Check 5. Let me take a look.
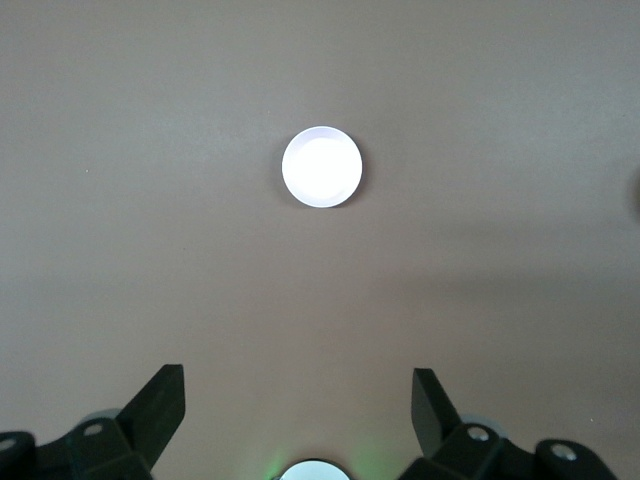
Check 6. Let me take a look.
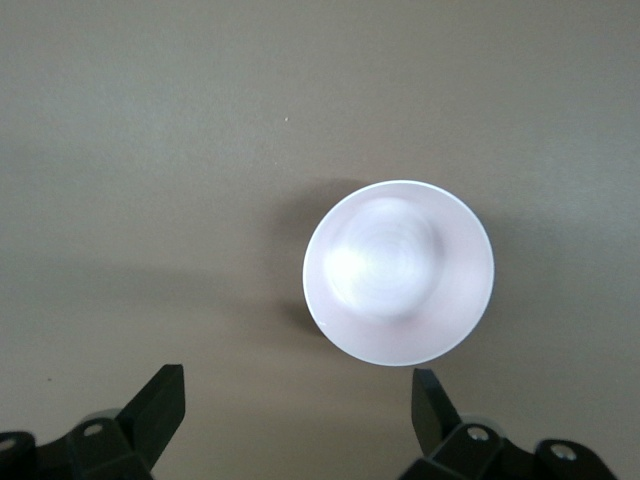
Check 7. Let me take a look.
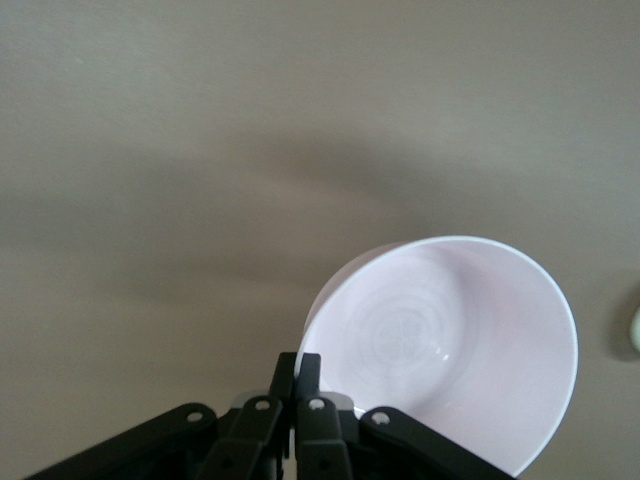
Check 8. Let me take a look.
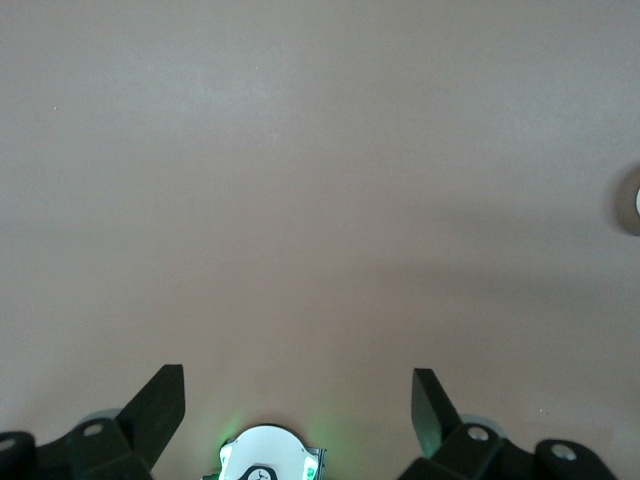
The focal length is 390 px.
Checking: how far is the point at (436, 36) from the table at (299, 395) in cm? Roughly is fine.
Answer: 63 cm
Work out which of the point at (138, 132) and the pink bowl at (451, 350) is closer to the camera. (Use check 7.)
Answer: The pink bowl at (451, 350)
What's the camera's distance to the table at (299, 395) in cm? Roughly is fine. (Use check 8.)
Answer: 70 cm
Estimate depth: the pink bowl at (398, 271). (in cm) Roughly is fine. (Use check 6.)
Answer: 29 cm
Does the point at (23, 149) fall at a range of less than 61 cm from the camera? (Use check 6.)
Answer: Yes
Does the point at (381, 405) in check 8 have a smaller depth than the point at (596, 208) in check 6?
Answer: No
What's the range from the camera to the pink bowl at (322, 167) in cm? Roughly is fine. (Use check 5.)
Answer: 62 cm
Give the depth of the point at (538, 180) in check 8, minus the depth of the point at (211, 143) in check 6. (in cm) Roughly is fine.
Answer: 32 cm
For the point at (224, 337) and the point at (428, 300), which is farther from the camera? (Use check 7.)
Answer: The point at (224, 337)
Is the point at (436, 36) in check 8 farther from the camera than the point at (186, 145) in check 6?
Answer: Yes
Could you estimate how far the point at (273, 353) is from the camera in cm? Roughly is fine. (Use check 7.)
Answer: 37 cm
